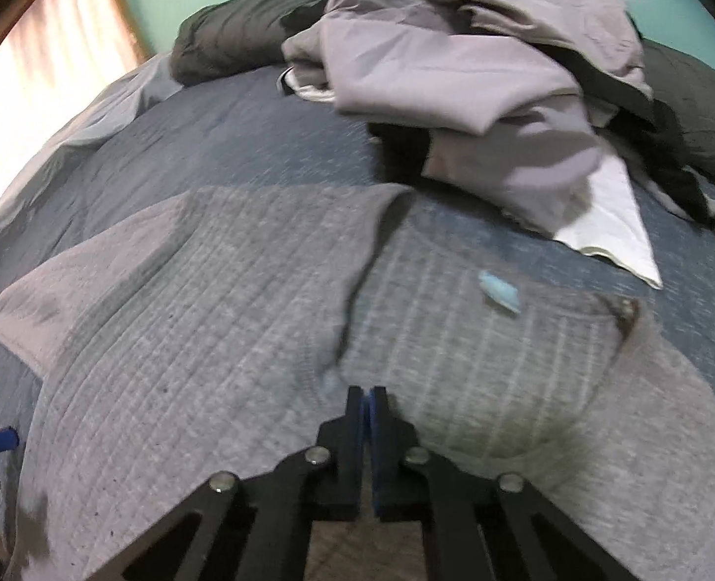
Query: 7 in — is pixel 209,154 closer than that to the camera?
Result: no
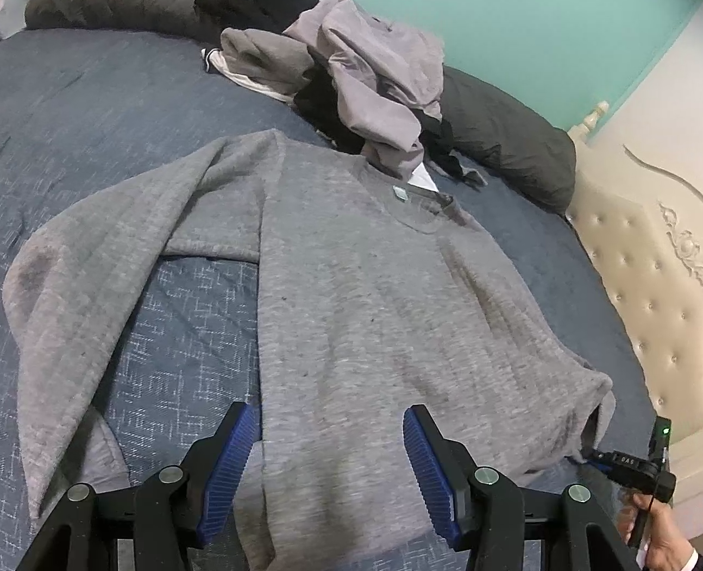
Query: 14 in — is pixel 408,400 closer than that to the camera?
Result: yes
